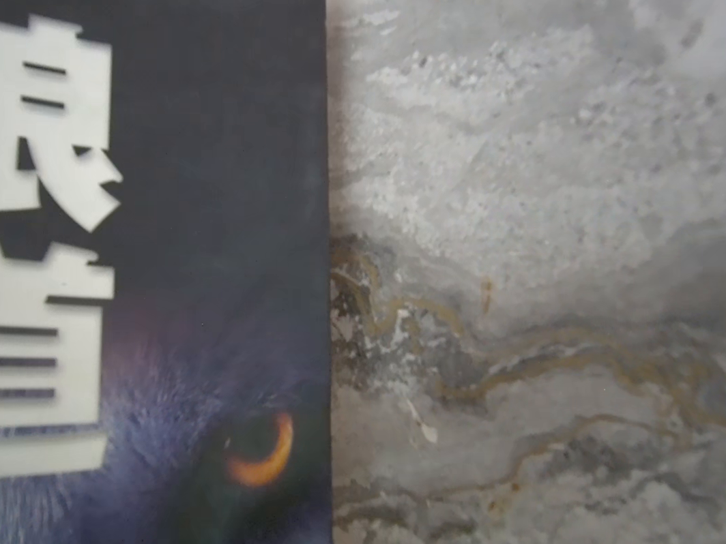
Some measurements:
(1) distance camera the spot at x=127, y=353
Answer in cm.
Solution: 9.4cm
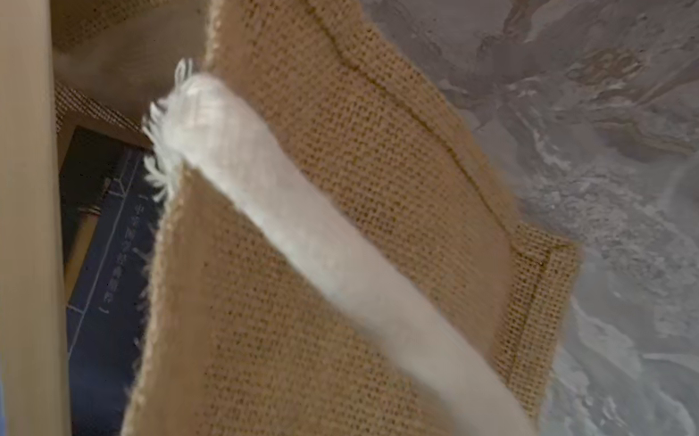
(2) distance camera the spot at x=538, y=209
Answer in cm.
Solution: 31.5cm
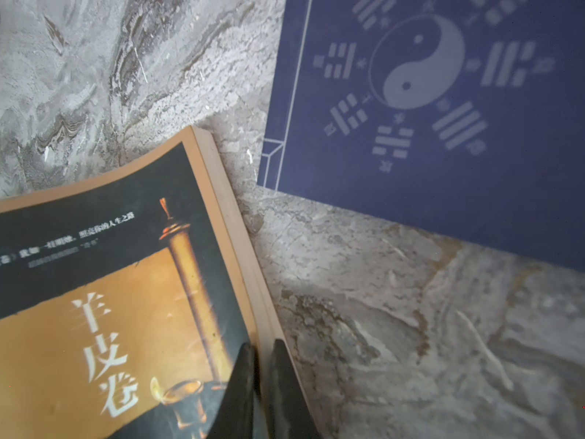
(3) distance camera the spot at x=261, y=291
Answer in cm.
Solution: 10.5cm
